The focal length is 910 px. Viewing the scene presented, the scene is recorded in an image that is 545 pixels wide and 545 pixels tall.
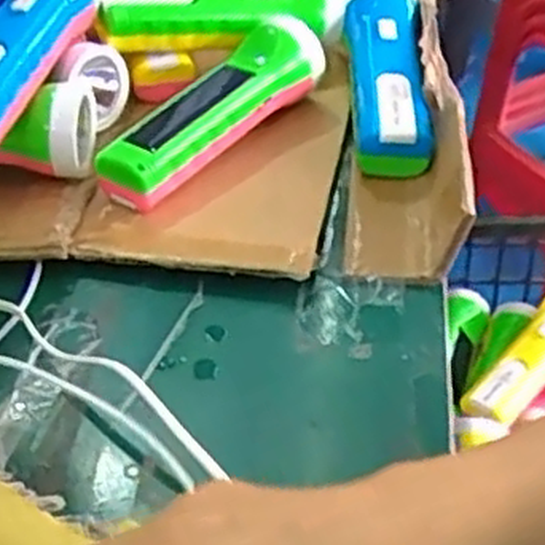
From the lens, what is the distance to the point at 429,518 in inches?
10.97

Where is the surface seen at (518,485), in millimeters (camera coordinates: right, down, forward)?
(78, 68, 297)

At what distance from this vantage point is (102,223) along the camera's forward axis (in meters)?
0.497

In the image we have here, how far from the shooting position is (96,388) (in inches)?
16.94

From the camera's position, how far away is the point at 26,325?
1.498 feet

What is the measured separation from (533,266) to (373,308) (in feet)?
1.525

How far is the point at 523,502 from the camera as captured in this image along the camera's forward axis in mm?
291

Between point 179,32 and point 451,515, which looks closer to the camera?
point 451,515

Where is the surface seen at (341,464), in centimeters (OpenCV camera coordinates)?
(3.0, 8.4, 39.8)

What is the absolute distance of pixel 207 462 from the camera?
0.376 meters

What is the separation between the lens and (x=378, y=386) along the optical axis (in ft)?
1.395

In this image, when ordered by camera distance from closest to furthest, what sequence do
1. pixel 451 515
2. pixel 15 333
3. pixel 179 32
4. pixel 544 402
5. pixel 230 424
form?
1. pixel 451 515
2. pixel 230 424
3. pixel 15 333
4. pixel 179 32
5. pixel 544 402

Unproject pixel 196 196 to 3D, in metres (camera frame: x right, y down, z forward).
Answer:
(-0.043, -0.043, 0.517)

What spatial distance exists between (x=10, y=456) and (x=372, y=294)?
0.197m

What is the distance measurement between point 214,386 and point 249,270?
69mm

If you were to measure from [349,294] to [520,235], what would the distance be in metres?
0.433

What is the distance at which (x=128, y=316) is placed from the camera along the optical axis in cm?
46.1

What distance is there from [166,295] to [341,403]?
0.369 ft

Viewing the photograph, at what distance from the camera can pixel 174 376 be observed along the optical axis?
43.2 centimetres

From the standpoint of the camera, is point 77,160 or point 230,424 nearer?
point 230,424

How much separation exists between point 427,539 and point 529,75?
4.889 feet

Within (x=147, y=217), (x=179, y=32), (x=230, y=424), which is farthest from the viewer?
(x=179, y=32)

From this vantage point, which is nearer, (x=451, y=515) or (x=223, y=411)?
(x=451, y=515)
